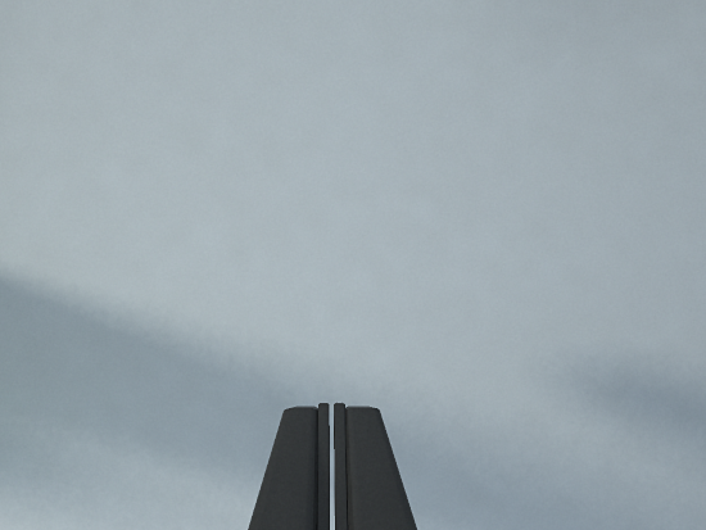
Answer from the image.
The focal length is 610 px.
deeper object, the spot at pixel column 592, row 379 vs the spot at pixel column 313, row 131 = the spot at pixel column 592, row 379
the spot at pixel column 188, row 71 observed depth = 10.9 cm
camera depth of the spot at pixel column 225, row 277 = 14.5 cm
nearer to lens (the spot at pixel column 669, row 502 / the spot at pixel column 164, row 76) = the spot at pixel column 164, row 76
